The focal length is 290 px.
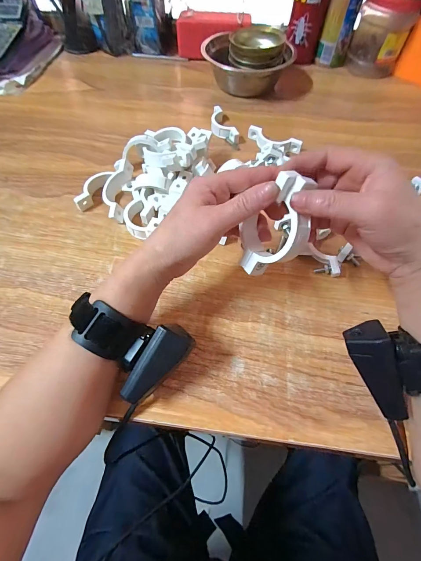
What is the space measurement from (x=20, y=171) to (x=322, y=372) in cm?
48.7

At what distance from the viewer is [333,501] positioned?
17.39 inches

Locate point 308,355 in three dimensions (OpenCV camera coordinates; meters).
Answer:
(0.098, 0.075, 0.294)

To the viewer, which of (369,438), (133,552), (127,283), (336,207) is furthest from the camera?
(133,552)

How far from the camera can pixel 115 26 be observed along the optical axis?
0.60 metres

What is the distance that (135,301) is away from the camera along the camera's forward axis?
0.23 metres

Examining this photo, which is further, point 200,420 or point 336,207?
point 200,420

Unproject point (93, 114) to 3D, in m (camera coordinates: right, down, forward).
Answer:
(-0.215, -0.305, 0.540)

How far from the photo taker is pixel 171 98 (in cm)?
56.8

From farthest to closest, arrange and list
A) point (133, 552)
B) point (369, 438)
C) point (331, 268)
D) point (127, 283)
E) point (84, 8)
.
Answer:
point (84, 8)
point (133, 552)
point (331, 268)
point (369, 438)
point (127, 283)

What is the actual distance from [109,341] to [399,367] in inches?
8.47

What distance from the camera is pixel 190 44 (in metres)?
0.61

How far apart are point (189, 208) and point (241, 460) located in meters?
0.89

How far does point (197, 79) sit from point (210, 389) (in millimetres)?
640

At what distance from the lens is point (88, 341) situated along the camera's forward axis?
22.4 cm

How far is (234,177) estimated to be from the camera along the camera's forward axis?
0.775 feet

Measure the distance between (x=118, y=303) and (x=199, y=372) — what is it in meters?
0.11

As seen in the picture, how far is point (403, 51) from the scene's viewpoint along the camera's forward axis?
1.923 feet

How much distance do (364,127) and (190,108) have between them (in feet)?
1.02

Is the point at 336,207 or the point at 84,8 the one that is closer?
the point at 336,207

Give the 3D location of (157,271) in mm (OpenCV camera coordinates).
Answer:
(-41, -7, 231)

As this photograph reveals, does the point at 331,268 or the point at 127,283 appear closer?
the point at 127,283

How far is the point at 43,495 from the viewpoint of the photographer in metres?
0.23
